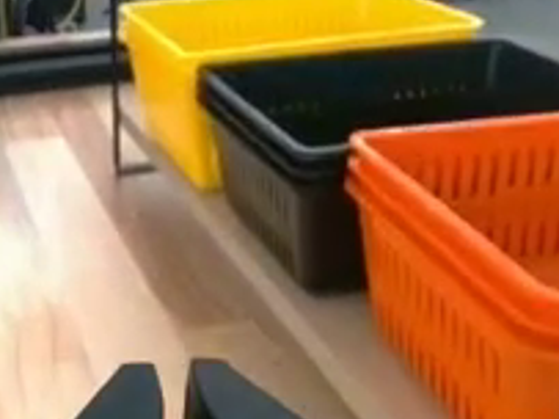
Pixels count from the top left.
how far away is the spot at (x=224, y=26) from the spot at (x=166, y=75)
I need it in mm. Close to 89 millimeters.
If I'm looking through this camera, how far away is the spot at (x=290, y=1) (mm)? 534 millimeters, roughly.
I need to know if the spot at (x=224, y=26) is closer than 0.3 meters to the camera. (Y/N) N
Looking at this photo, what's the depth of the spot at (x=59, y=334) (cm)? Maybe 40.1 centimeters.
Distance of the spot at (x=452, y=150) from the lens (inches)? Roughly 14.5 inches.
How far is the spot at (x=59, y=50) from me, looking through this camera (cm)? Roughly 75.6 centimeters from the viewpoint.
